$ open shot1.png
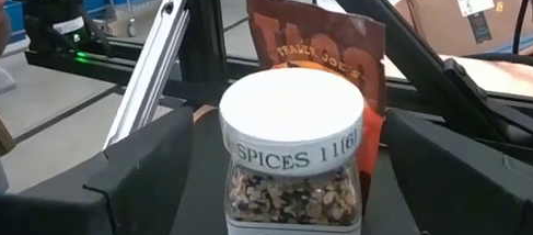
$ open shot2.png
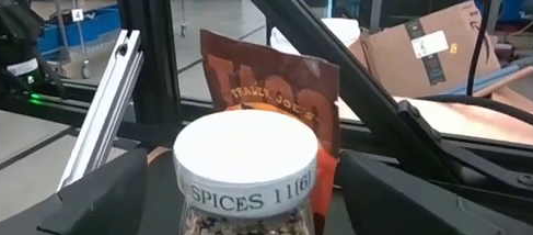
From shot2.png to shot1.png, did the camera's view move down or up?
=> down
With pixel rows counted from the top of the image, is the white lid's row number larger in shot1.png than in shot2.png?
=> no
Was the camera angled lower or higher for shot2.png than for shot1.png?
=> higher
